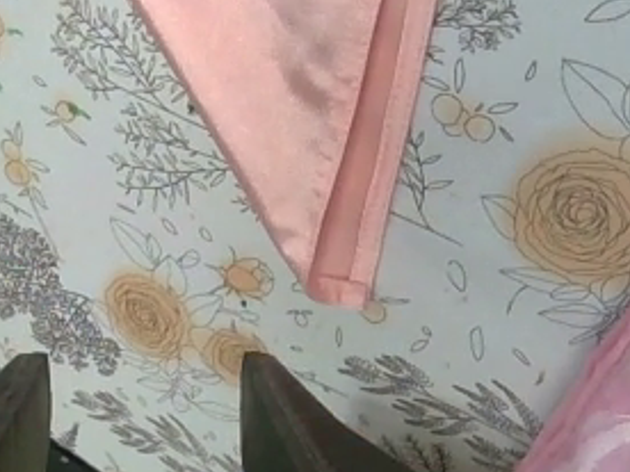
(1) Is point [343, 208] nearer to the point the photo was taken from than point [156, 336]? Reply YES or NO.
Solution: YES
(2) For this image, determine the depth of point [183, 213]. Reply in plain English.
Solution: The camera is separated from point [183, 213] by 0.323 m.
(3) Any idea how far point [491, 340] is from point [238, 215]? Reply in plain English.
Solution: The actual distance between point [491, 340] and point [238, 215] is close to 0.093 m.
